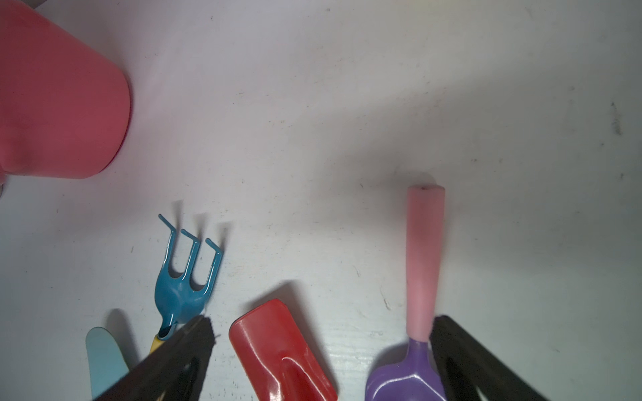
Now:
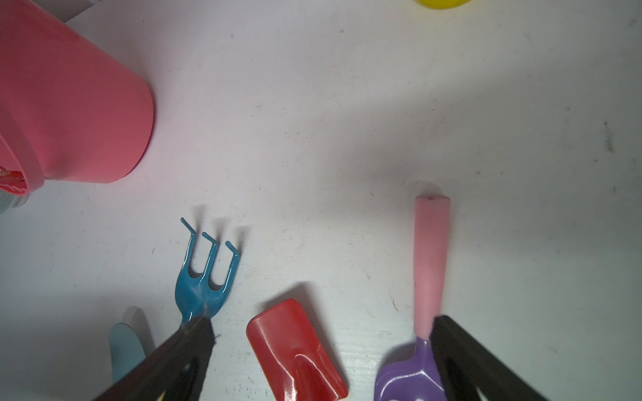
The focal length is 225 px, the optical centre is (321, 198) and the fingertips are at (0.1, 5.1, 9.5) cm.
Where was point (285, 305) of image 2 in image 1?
[270, 305]
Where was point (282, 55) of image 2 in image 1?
[266, 39]
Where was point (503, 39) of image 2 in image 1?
[504, 15]
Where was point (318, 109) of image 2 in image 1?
[304, 95]
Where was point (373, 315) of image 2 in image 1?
[364, 314]
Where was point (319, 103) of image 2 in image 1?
[305, 89]
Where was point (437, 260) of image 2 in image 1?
[431, 255]
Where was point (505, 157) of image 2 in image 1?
[503, 143]
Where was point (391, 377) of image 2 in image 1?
[383, 381]
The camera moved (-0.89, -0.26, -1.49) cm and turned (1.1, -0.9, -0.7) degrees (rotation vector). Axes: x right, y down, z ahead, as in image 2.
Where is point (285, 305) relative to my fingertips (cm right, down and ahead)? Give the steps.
Match in image 1: (270, 305)
Lens distortion: small
With the camera's turn undone = (270, 305) rotated by (-1.1, 0.9, 0.7) degrees = (272, 309)
Shift in x = 272 - 285 = -13 px
Pixels from centre = 272 - 321 = -49 px
Depth = (focal length * move right - pixels from centre * move ahead) / shift = (225 * (-0.89) - (-49) * (-1.49)) / (-13) = (-200.25 - 73.01) / (-13) = -273.26 / (-13) = 21.0 cm
Right of the camera: about -3.4 cm
Down from the camera: about 9.3 cm
Offset = (right, down, depth) - fingertips = (-3.4, 9.3, 21.0) - (0.1, 5.1, 9.5) = (-3.5, 4.2, 11.5) cm
Between the fingers? no
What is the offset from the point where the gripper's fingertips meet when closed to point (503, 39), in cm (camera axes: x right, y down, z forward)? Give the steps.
Match in image 1: (504, 15)
Lens distortion: small
With the camera's turn undone = (504, 15) rotated by (-1.1, 0.9, 0.7) degrees = (509, 22)
Shift in y = 22 - 39 = -17 px
Pixels from centre = 22 - 198 = -176 px
Depth = (focal length * move down - pixels from centre * move ahead) / shift = (225 * (-0.26) - (-176) * (-1.49)) / (-17) = (-58.5 - 262.24) / (-17) = -320.74 / (-17) = 18.9 cm
Right of the camera: about 15.3 cm
Down from the camera: about -12.5 cm
Offset = (right, down, depth) - fingertips = (15.3, -12.5, 18.9) - (0.1, 5.1, 9.5) = (15.2, -17.6, 9.4) cm
Between the fingers? no
